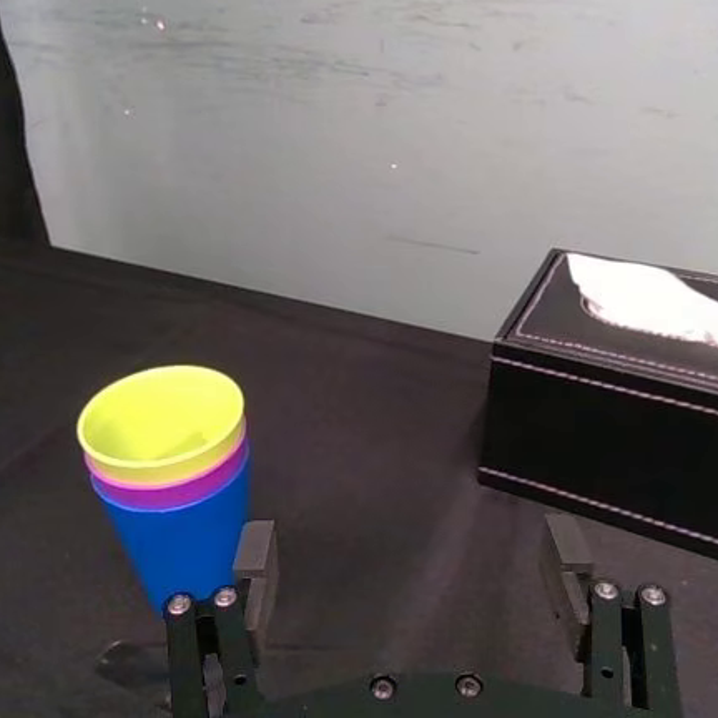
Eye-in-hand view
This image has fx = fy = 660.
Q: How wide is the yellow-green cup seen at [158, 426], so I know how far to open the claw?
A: Roughly 6.2 cm.
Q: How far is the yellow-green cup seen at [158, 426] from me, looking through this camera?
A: Roughly 28.9 cm.
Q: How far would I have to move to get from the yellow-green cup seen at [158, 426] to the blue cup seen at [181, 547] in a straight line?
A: Roughly 5.7 cm.
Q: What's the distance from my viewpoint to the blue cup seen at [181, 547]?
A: Roughly 25.7 cm.
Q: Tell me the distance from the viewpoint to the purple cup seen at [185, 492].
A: Roughly 24.2 cm.
